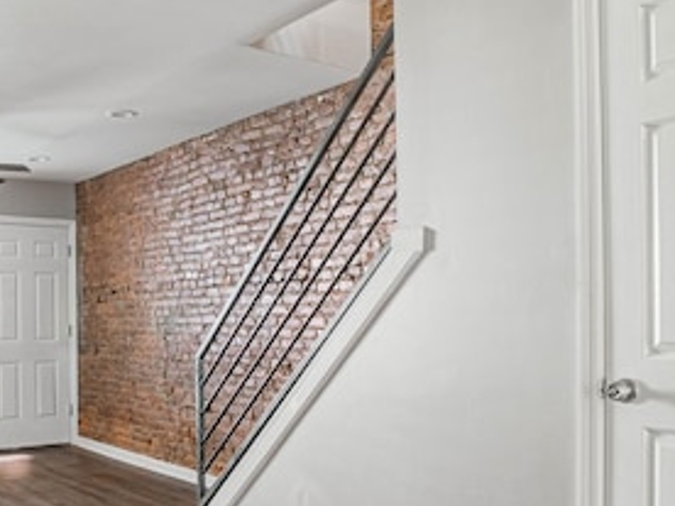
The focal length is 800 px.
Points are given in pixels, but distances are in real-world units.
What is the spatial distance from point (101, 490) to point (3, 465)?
1.46 metres

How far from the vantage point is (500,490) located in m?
2.61

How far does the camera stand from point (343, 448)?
3.17m

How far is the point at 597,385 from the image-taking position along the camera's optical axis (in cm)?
239

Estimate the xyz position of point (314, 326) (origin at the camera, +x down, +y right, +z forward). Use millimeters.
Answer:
(433, -148, 4685)

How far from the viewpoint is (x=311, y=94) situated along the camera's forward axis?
4.89 metres

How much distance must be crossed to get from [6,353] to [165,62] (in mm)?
4148

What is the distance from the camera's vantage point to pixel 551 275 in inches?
99.5

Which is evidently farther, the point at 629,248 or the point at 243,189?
the point at 243,189

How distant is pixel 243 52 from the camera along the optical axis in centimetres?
409

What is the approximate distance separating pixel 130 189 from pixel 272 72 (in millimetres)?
2744

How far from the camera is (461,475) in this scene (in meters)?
2.72

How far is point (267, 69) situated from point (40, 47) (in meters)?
1.19

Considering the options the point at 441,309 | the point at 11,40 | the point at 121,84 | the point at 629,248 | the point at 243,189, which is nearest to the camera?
the point at 629,248

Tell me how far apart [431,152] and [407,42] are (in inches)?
17.5

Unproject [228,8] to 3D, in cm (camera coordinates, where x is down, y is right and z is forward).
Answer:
(-106, -48, 355)

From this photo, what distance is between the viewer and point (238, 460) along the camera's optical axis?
3.69 metres

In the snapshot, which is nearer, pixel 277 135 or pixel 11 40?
pixel 11 40

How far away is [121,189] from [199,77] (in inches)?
107

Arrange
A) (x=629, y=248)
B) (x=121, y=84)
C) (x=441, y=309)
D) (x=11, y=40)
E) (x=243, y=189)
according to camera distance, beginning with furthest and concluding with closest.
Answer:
(x=243, y=189), (x=121, y=84), (x=11, y=40), (x=441, y=309), (x=629, y=248)

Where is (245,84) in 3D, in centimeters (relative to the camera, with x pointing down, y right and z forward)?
(-96, -54, 465)

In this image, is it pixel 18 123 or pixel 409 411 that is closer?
pixel 409 411

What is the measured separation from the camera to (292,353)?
474cm
